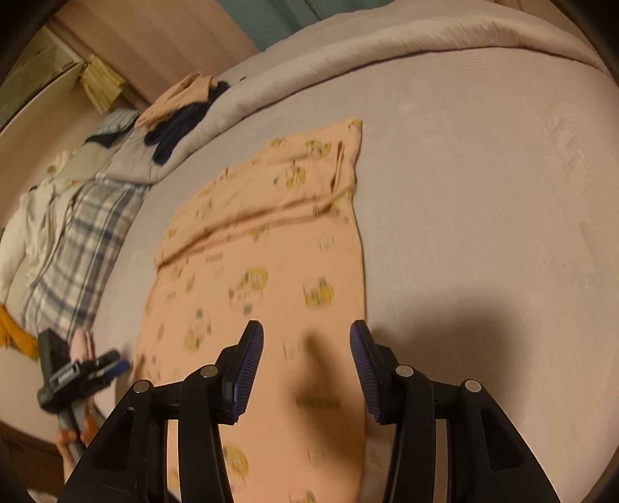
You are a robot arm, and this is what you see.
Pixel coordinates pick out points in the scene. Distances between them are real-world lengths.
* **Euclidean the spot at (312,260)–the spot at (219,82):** 74.0 cm
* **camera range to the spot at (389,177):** 19.6 cm
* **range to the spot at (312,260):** 19.0 cm
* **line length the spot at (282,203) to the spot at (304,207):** 3.0 cm
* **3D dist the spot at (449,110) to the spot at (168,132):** 71.6 cm
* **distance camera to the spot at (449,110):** 19.7 cm
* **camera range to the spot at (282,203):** 24.1 cm
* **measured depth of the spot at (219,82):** 55.2 cm
